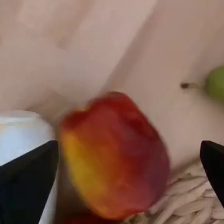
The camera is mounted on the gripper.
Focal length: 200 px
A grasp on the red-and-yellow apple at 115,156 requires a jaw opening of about 0.064 meters.
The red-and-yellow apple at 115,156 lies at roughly 0.117 meters from the camera.
